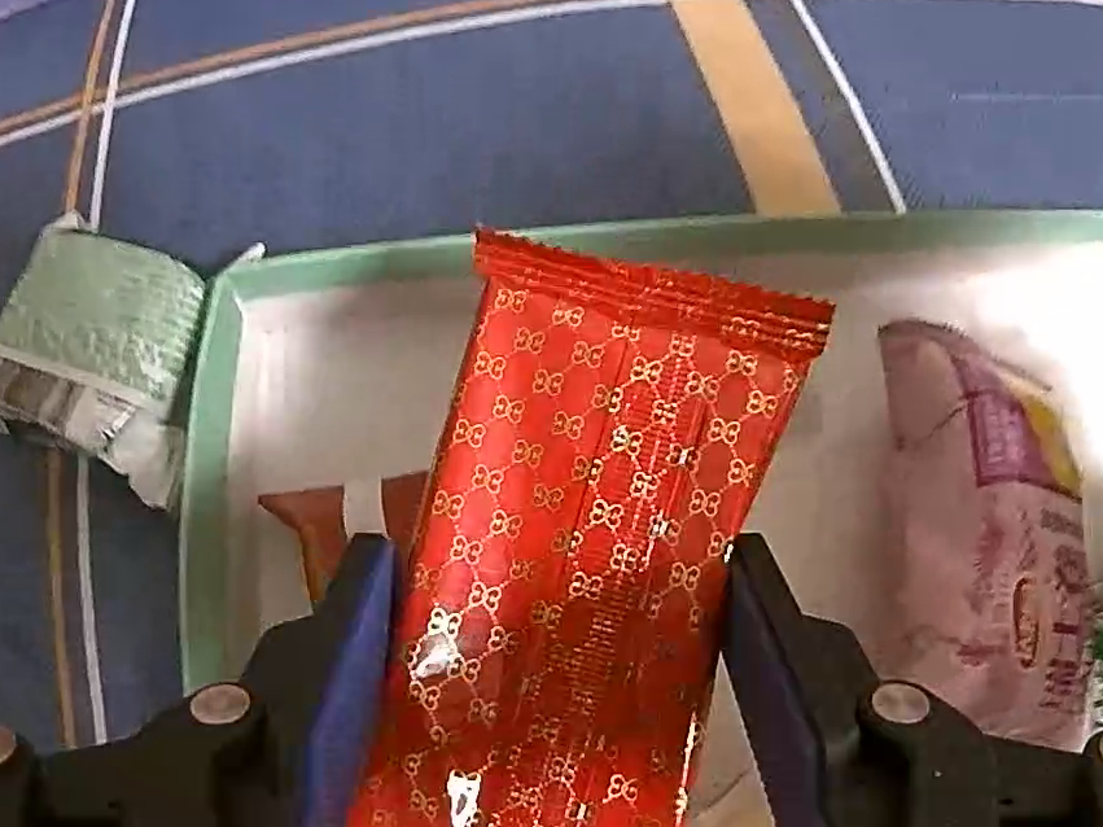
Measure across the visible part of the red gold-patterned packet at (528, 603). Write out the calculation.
Real span ≈ 4.6 cm
Opposite edges: (407, 569), (714, 655)
Span in pixels = √((714 − 407)² + (655 − 569)²) = 319 px
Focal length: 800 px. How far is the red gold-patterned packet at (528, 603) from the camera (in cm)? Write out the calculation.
Depth = focal length × real span ÷ span in pixels = 800 × 4.6 ÷ 319 = 11.5 cm
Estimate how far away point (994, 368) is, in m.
0.158
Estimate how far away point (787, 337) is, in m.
0.119
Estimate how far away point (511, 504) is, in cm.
11.4
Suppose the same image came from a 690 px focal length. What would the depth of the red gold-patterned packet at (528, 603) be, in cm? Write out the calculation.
Depth = focal length × real span ÷ span in pixels = 690 × 4.6 ÷ 319 = 9.9 cm
